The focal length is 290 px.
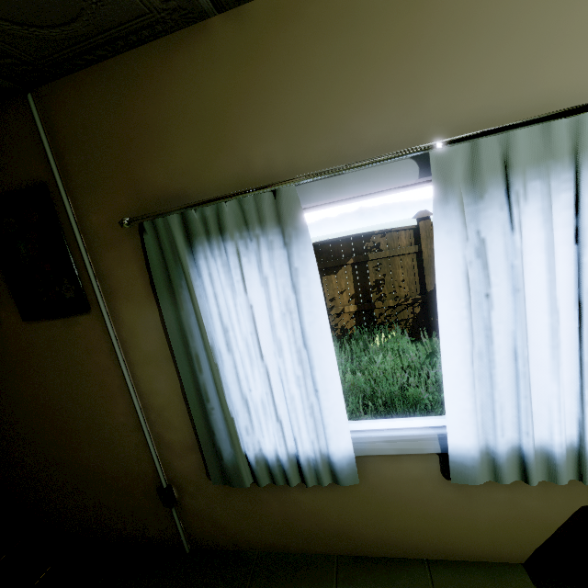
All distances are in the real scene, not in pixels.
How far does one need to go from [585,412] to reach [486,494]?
24.5 inches

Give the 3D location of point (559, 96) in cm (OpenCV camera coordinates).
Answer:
(95, -71, 105)

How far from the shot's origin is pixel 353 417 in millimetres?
3904

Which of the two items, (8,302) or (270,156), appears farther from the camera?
(8,302)

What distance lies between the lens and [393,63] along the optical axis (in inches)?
44.1

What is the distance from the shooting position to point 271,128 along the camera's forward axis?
1255mm

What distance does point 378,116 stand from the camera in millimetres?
1171

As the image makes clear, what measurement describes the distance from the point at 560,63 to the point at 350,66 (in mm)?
730

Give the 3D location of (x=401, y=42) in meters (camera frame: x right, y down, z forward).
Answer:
(0.40, -0.94, 1.10)

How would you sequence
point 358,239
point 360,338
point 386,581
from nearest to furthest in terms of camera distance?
1. point 386,581
2. point 358,239
3. point 360,338

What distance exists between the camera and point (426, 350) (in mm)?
5648

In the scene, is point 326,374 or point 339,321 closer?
point 326,374

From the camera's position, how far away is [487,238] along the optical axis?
1.16 m

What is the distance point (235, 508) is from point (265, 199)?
6.01 feet

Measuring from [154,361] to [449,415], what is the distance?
5.07ft

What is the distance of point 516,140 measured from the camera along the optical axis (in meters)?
1.06

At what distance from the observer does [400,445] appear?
149cm

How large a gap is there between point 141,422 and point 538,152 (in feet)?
7.57

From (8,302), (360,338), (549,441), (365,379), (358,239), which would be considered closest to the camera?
(549,441)

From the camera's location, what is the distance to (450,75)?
1.10 m

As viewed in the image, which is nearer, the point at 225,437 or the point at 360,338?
the point at 225,437

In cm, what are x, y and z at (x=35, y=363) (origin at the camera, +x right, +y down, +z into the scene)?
(-161, 43, 183)

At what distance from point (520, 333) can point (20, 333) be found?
267 centimetres
